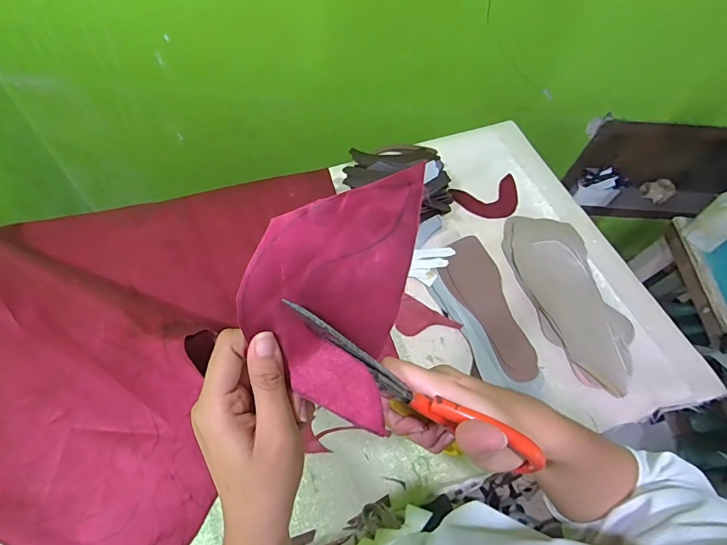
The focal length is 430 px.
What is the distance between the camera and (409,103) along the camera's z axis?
1.21 m

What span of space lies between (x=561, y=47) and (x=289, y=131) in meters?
0.72

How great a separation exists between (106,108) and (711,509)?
141.6 centimetres

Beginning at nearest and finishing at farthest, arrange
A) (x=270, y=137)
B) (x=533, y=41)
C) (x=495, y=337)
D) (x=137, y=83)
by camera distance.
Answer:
(x=495, y=337) < (x=533, y=41) < (x=137, y=83) < (x=270, y=137)

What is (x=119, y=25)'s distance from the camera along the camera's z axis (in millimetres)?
940

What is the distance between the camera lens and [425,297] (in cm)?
71.8

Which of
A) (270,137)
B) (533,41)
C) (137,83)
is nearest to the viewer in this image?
(533,41)

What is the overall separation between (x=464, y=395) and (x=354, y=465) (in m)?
0.36

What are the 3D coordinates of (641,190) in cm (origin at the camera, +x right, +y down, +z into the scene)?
(93.4, -27.5, 151.8)

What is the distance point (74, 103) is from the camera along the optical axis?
1132mm

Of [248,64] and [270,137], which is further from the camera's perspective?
[270,137]

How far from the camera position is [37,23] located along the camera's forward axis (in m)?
0.94

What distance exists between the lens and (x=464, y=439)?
0.23 metres

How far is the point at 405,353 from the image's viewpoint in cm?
67.5

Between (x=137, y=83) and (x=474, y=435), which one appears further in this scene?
(x=137, y=83)

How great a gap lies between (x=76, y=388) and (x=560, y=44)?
1.14 m

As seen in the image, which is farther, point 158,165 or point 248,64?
point 158,165

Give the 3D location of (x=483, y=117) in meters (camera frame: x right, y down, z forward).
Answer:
(0.324, -0.425, 1.200)

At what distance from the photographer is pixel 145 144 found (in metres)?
1.27

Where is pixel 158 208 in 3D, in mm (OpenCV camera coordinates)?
(-394, -122, 793)

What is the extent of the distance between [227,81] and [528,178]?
2.580ft

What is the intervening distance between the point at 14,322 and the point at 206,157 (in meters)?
0.86

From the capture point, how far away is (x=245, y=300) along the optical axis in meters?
0.22
